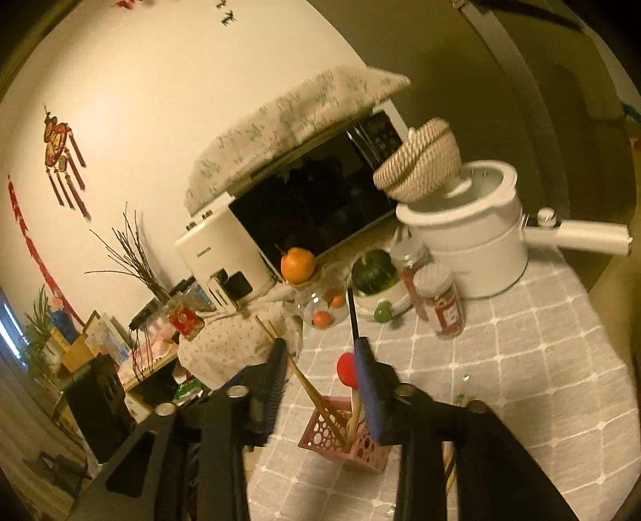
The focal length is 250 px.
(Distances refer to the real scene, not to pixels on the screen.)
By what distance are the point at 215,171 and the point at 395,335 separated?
0.51m

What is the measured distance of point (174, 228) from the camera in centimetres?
85.2

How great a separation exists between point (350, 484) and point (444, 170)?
0.47 meters

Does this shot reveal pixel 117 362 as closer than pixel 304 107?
No

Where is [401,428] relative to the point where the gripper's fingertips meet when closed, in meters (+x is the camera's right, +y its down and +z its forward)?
(0.024, 0.010, -0.064)

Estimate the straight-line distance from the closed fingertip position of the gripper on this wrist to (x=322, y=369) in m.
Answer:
0.37

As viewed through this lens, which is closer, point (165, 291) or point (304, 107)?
point (304, 107)

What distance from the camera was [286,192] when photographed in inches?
21.41

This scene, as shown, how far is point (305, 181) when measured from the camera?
536mm

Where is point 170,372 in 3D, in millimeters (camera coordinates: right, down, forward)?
(-698, 414, 926)

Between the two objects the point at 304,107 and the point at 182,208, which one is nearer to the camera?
the point at 304,107

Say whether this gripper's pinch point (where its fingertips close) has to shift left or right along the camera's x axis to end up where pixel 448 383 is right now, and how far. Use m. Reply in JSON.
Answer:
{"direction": "right", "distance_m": 0.181}

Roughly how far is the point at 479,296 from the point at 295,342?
0.52m

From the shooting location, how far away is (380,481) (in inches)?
9.29

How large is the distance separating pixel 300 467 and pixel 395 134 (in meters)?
0.71

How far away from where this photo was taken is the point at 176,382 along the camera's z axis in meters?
0.88

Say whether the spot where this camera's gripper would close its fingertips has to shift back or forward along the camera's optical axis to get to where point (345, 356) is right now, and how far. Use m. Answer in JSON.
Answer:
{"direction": "forward", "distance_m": 0.091}

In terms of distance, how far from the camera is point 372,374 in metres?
0.09

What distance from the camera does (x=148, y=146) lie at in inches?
27.15

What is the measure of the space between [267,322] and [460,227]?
546 millimetres

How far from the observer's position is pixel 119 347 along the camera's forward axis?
998mm

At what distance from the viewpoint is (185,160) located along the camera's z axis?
2.448 ft

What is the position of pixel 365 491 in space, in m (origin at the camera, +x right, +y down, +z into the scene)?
(0.056, 0.274, 0.232)

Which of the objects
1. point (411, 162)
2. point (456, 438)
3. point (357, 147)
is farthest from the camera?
point (357, 147)

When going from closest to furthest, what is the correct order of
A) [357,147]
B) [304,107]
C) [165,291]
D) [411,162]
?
[411,162] < [304,107] < [357,147] < [165,291]

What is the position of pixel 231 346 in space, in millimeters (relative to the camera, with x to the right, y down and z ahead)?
(-280, 199, 710)

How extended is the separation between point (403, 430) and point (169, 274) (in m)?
1.11
